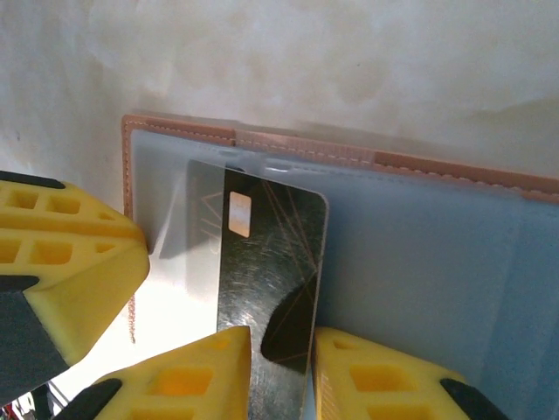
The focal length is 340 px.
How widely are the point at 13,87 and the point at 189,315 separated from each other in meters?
0.17

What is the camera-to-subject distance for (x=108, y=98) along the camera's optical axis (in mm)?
139

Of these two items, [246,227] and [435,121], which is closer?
[435,121]

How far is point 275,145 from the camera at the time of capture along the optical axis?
9.6 cm

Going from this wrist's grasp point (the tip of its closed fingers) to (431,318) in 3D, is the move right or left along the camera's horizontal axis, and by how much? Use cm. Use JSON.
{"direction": "right", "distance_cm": 3.4}

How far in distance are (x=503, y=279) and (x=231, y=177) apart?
69 mm

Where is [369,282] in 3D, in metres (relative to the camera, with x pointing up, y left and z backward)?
(-0.017, -0.022, -0.084)

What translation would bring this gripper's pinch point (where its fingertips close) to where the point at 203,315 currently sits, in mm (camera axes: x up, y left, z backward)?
(-3, 29, -35)

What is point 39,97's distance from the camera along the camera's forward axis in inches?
6.82

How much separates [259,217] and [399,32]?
0.173 feet

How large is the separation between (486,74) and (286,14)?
5.0cm

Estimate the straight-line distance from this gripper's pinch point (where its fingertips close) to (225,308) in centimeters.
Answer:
2.3

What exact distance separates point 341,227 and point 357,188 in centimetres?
1.0

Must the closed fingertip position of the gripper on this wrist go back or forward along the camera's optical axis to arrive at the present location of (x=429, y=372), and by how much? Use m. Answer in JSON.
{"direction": "back", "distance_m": 0.027}

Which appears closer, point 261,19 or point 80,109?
point 261,19

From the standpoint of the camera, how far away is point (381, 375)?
7.1cm

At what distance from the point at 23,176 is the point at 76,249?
44mm

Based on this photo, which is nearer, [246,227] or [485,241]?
[485,241]

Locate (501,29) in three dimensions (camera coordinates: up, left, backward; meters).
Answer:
(0.034, -0.041, -0.063)

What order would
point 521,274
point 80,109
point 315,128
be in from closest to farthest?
point 521,274 < point 315,128 < point 80,109

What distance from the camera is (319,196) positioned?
0.08 meters

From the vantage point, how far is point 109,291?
0.11m

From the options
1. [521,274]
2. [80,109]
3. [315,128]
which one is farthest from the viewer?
[80,109]

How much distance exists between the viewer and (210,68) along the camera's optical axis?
0.10m

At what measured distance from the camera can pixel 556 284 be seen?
63mm

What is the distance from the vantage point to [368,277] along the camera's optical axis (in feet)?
0.28

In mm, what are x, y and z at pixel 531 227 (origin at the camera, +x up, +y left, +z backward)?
(-2, -47, -63)
